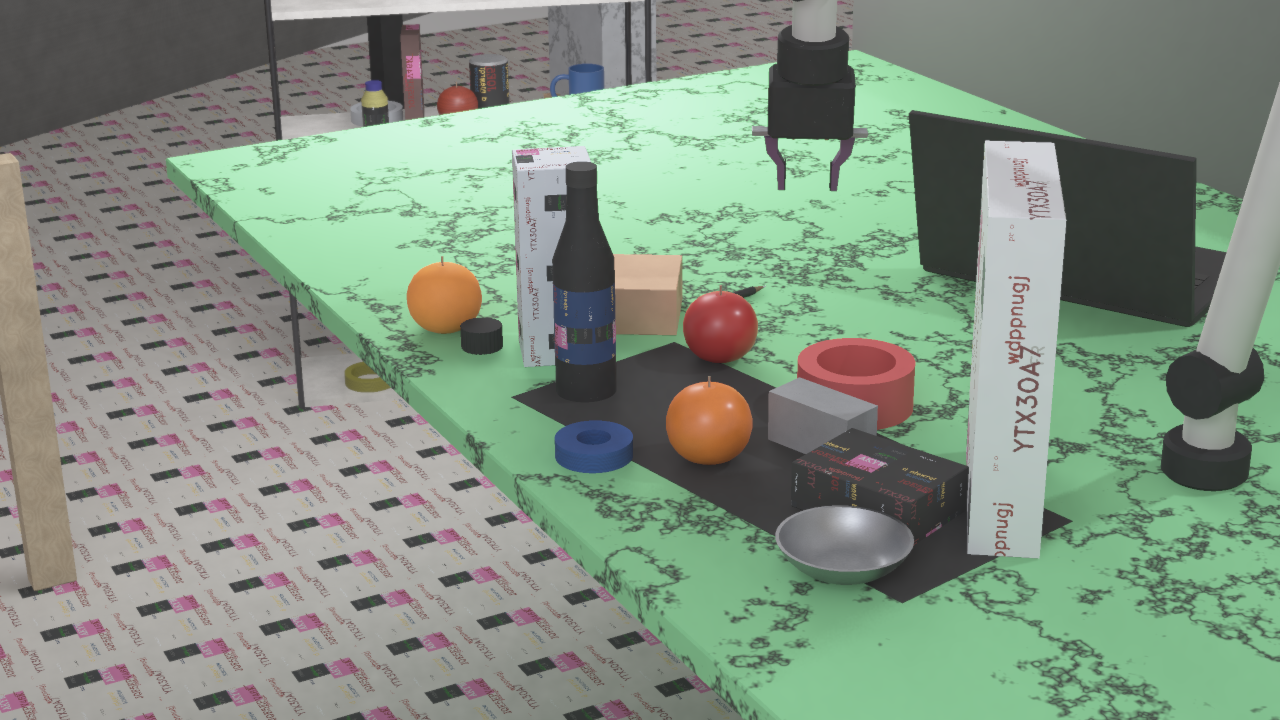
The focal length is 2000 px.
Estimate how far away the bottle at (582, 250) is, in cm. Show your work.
Real span ≈ 23.7 cm
Edge pixels: (581, 161), (586, 401)
Apparent span = √((586 - 581)² + (401 - 161)²) = 240 px
Depth = focal length · real span / apparent span = 2000 · 23.7 / 240 = 197.5 cm
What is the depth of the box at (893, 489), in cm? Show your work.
Real span ≈ 14.8 cm
Edge pixels: (797, 459), (962, 512)
Apparent span = √((962 - 797)² + (512 - 459)²) = 173 px
Depth = focal length · real span / apparent span = 2000 · 14.8 / 173 = 171.1 cm
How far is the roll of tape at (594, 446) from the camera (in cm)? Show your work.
Real span ≈ 7.0 cm
Edge pixels: (555, 446), (632, 446)
Apparent span = 632 - 555 = 77 px
Depth = focal length · real span / apparent span = 2000 · 7.0 / 77 = 181.8 cm
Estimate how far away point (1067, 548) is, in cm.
166.8
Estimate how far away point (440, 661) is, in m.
3.01
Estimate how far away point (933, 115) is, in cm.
213.8
